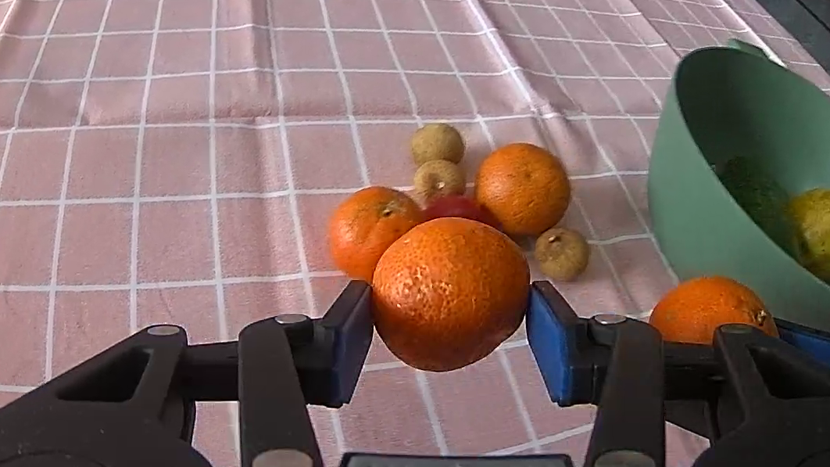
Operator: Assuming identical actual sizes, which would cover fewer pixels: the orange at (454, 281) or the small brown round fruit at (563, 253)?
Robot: the small brown round fruit
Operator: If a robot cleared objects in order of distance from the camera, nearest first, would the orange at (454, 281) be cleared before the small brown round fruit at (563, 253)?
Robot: yes
